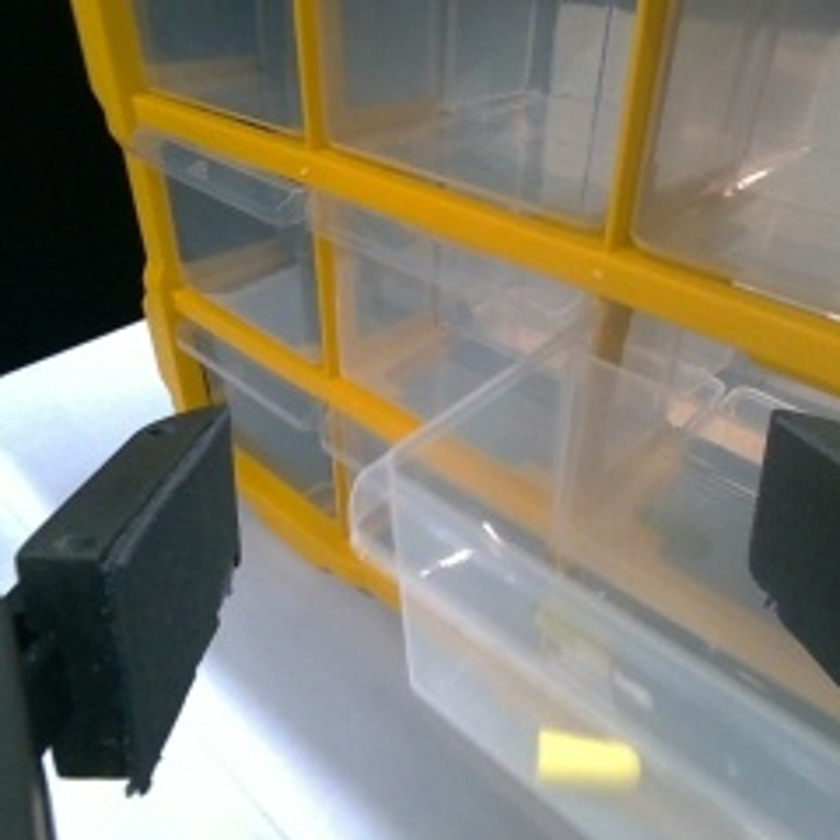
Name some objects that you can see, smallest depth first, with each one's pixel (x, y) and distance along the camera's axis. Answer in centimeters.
- clear plastic drawer: [512, 103]; 20.9 cm
- clear plastic drawer: [239, 57]; 28.6 cm
- clear plastic drawer: [243, 239]; 33.1 cm

